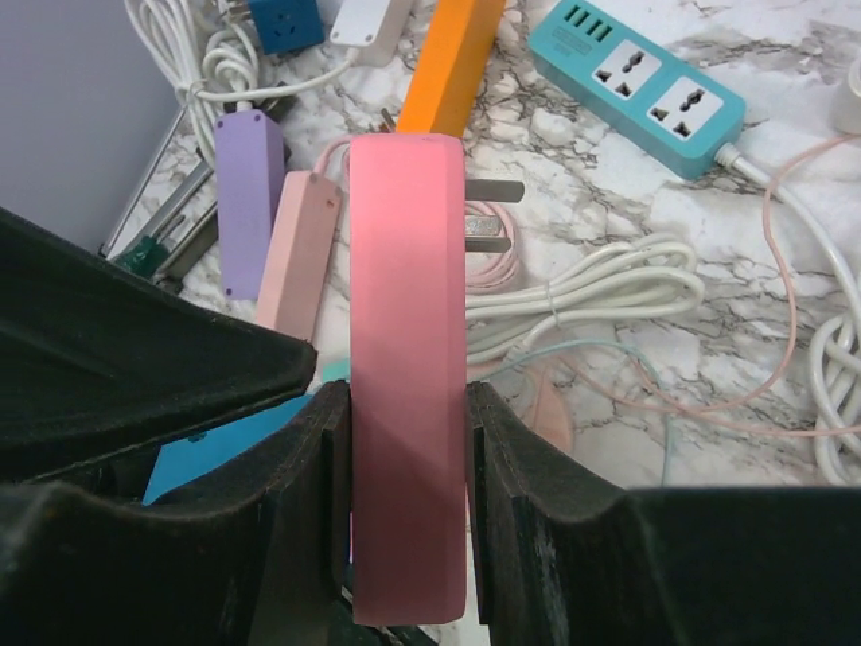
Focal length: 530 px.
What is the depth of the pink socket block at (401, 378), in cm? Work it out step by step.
Physical size ≈ 2.8 cm
Edges: (351, 379), (464, 378)
Apparent size = sqrt((464 - 351)^2 + (379 - 378)^2) = 113 px
Distance from the camera = focal length * physical size / apparent size = 530 * 2.8 / 113 = 13.1 cm
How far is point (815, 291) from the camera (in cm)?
31.7
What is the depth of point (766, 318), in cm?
32.6
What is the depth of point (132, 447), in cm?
9.5
